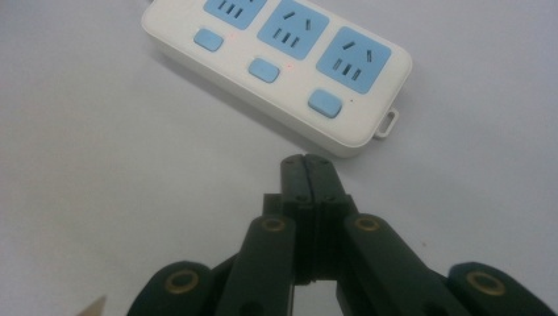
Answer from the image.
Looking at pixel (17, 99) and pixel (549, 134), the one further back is pixel (17, 99).
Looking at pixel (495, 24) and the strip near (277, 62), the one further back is pixel (495, 24).
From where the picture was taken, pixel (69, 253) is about 0.184m away.
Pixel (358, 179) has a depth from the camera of 0.182m.
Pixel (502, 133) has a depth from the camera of 0.181m.
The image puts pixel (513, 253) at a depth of 0.166m.
